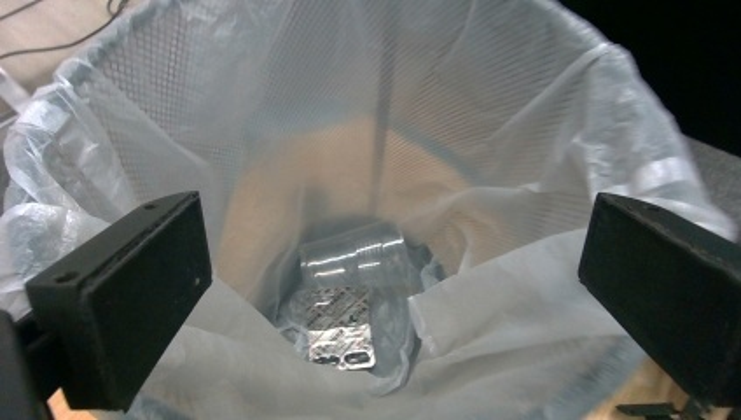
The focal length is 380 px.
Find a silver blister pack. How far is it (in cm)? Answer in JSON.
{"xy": [336, 308], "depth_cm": 35.5}
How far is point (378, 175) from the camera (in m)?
0.341
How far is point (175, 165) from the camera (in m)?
0.197
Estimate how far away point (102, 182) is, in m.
0.150
